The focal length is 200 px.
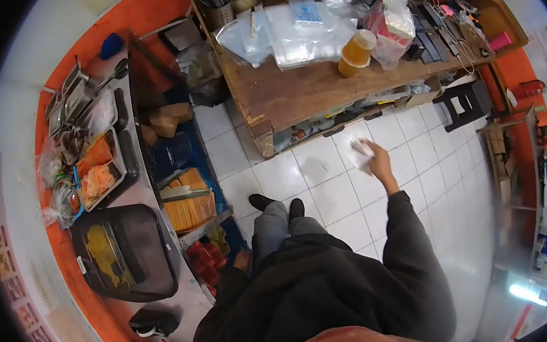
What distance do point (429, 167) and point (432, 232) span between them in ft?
2.103

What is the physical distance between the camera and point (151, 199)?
1.827 feet

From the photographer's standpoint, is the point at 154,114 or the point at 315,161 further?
the point at 315,161

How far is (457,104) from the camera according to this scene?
1309 mm

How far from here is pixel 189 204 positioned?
109.5 centimetres

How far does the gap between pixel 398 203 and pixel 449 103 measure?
181.0 centimetres

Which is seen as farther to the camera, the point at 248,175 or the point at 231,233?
the point at 248,175

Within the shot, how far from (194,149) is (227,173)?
0.309m

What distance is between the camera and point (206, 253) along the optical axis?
3.675 feet

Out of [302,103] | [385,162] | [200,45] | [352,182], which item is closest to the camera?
[385,162]

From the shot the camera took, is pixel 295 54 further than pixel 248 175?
No

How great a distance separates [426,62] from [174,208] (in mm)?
1505

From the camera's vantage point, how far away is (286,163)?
1.386 m

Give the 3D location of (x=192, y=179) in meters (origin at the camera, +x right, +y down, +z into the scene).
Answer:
(-0.507, 0.049, 1.175)

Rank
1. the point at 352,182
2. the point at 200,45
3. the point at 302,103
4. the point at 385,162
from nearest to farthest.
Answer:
the point at 385,162 → the point at 302,103 → the point at 200,45 → the point at 352,182

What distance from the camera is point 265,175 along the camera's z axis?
1.379 meters

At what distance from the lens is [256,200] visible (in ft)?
4.477

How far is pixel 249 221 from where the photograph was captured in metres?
1.360

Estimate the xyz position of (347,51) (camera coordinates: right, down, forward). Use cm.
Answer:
(19.8, -33.9, 46.0)

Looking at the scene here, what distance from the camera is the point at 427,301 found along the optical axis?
154 mm

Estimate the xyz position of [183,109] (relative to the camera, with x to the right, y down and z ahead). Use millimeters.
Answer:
(-595, -402, 1178)

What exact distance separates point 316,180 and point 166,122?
3.529ft

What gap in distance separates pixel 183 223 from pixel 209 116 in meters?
0.813
